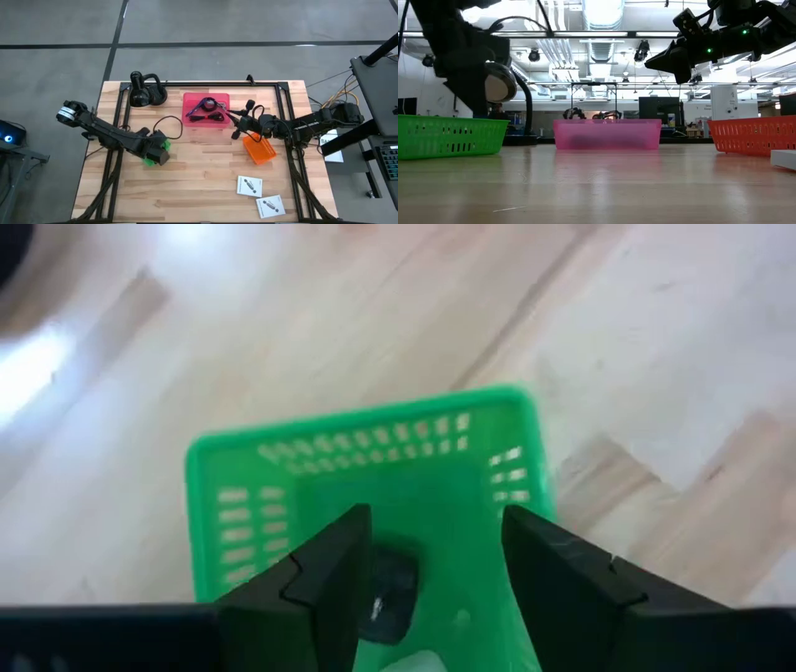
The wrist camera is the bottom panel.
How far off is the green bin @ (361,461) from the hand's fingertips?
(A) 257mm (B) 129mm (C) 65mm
C
